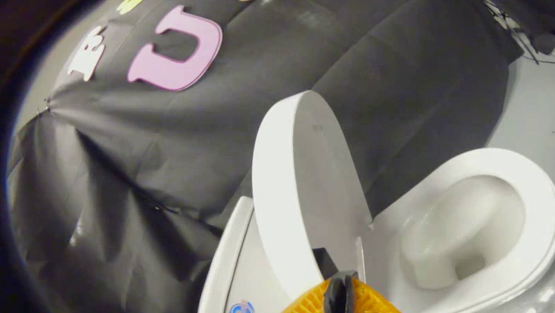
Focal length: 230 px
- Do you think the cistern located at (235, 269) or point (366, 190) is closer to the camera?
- The cistern located at (235, 269).
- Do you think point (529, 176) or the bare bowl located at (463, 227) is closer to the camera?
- Point (529, 176).
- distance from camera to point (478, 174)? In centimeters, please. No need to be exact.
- About 27 cm.
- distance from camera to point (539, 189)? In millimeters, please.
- About 143 mm.
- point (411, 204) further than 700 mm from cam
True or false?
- False.
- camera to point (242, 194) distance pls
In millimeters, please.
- About 717 mm.
